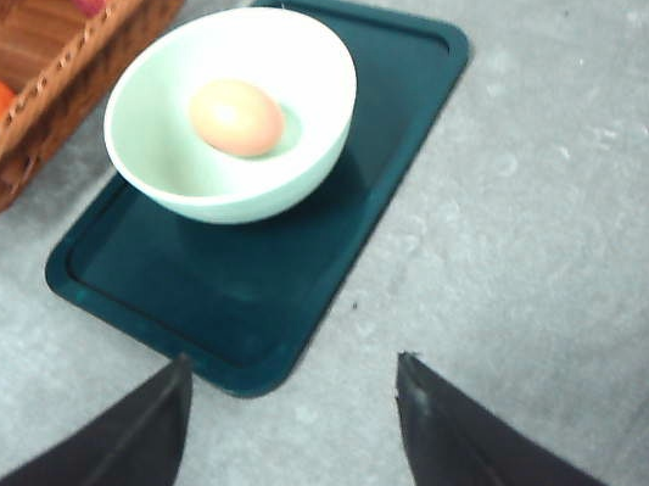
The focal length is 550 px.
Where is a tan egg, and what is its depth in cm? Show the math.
Position in the image: (239, 117)
Endpoints: (192, 95), (280, 139)
Size in pixels = √((280 − 192)² + (139 − 95)²) = 98 px
True size ≈ 5.6 cm
Distance = focal length × true size ÷ size in pixels = 550 × 5.6 ÷ 98 = 31.4 cm
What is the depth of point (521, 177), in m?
0.304
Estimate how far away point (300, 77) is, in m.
0.316
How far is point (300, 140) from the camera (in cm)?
32.2
